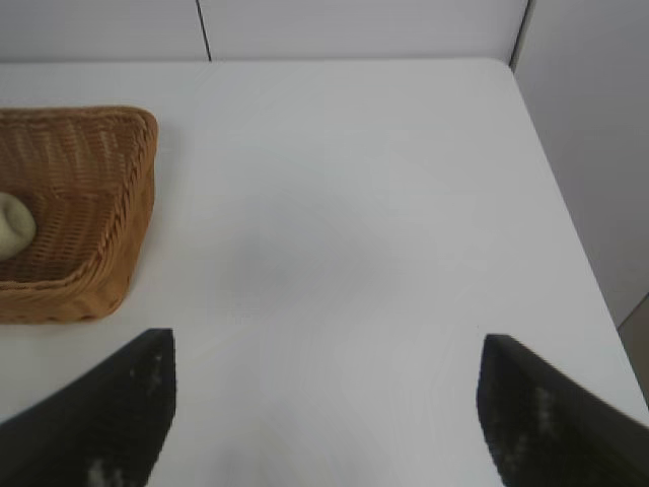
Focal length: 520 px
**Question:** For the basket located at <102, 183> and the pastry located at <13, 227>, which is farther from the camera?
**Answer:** basket

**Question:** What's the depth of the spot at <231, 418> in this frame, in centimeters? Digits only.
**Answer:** 36.2

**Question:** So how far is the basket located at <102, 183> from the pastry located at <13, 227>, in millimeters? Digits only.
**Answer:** 94

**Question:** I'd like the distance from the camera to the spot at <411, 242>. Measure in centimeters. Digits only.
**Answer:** 46.9

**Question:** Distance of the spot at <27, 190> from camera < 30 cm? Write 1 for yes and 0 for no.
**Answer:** 0

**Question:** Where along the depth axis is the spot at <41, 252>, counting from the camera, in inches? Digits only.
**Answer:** 18.5

